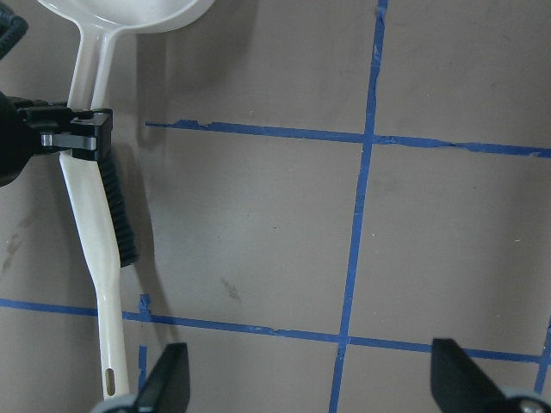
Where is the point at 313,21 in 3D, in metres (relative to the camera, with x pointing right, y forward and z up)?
(0.038, 0.420, 0.194)

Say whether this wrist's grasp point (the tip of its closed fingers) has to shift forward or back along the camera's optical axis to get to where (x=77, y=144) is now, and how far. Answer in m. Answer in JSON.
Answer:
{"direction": "forward", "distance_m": 0.139}

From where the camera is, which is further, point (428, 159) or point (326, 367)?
point (326, 367)

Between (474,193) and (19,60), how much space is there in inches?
20.85

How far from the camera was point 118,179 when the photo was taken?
461 millimetres

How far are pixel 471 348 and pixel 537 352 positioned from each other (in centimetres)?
7.7

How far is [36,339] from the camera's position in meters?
0.51

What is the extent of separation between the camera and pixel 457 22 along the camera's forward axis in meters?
0.41

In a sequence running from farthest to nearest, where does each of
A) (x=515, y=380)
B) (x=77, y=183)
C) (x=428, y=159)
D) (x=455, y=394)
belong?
(x=515, y=380)
(x=428, y=159)
(x=77, y=183)
(x=455, y=394)

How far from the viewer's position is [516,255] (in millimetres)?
450

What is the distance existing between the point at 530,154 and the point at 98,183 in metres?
0.46

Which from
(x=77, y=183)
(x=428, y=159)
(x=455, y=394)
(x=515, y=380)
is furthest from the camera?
(x=515, y=380)

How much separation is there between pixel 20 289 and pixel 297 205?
1.189ft

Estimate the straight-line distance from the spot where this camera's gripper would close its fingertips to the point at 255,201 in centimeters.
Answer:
30.7

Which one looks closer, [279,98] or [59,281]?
[279,98]

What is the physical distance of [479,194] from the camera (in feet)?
1.45

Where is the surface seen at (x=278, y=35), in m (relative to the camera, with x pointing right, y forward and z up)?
(0.001, 0.425, 0.181)

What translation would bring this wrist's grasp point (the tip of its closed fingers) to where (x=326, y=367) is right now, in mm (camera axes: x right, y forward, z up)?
(49, 330, -140)

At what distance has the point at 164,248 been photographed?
18.74 inches

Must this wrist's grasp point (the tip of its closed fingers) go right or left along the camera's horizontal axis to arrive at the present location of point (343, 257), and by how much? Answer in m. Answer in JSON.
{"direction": "right", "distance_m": 0.064}

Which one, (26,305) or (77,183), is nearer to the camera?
(77,183)

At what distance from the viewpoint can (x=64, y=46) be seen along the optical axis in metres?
0.44

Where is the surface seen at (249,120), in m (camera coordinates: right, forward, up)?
(-0.031, 0.443, 0.095)

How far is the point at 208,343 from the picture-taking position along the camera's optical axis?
49.4 cm

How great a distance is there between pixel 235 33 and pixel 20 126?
24.4 cm

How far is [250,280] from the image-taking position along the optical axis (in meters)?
0.48

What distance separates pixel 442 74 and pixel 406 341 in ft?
1.00
